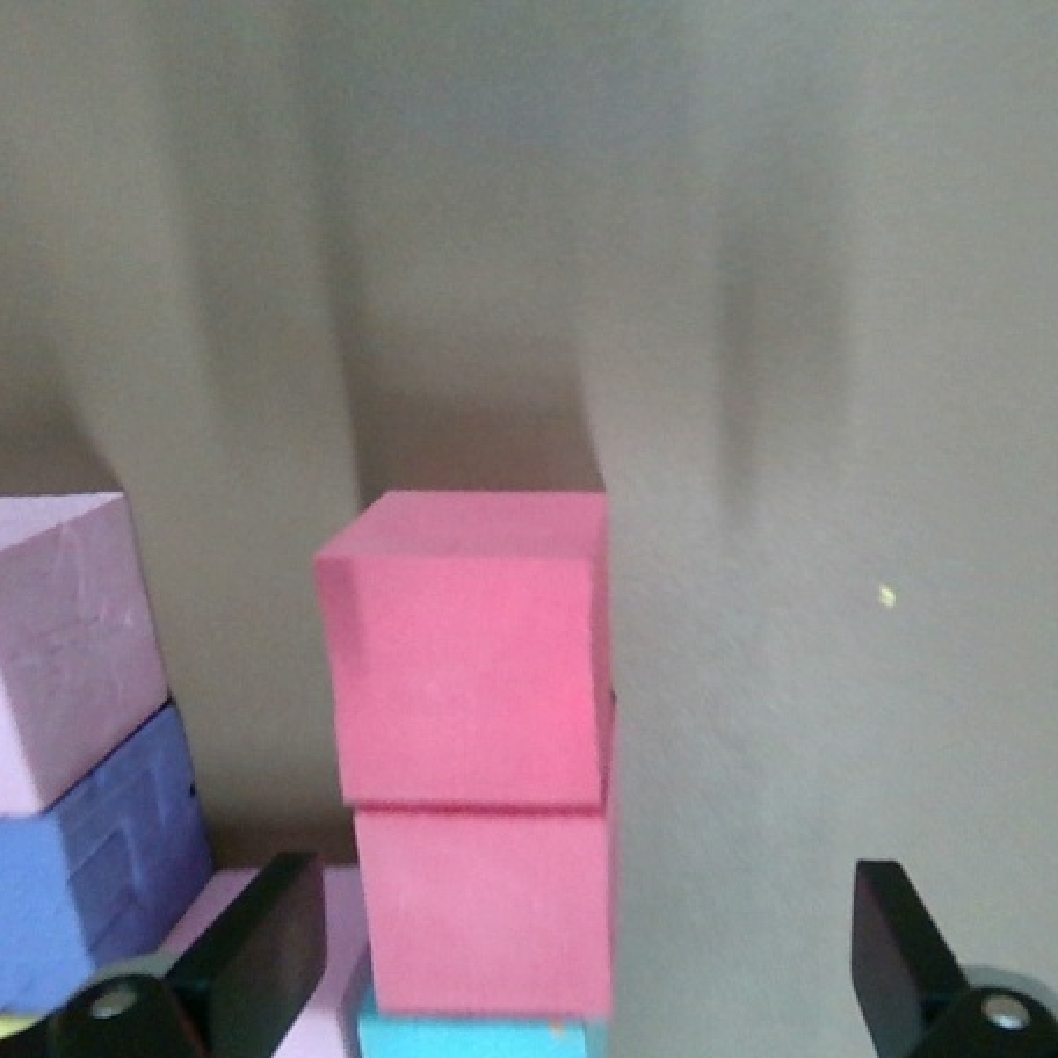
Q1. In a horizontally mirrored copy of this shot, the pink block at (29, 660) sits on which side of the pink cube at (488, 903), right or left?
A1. right

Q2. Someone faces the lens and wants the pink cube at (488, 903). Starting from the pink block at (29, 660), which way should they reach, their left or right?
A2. left

